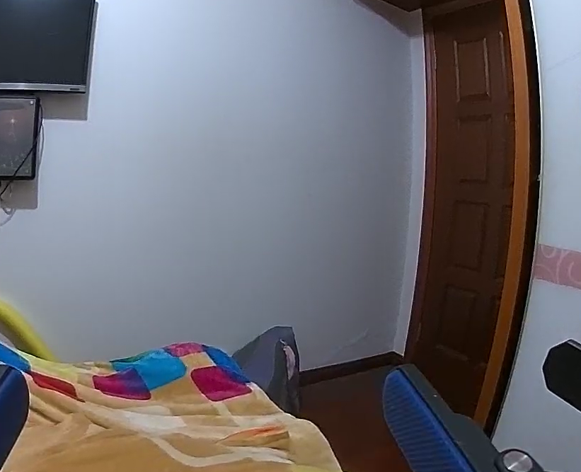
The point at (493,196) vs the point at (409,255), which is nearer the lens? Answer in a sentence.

Of the point at (493,196) and the point at (409,255), the lower depth value goes to the point at (493,196).

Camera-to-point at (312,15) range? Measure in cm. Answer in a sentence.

The camera's distance to the point at (312,15) comes out to 189 cm.

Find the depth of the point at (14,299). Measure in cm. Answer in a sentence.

The distance from the camera to the point at (14,299) is 131 cm.

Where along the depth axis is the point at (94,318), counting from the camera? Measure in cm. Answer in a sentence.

The point at (94,318) appears at a camera distance of 149 cm.

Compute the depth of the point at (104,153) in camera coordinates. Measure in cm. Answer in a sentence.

The camera's distance to the point at (104,153) comes out to 145 cm.

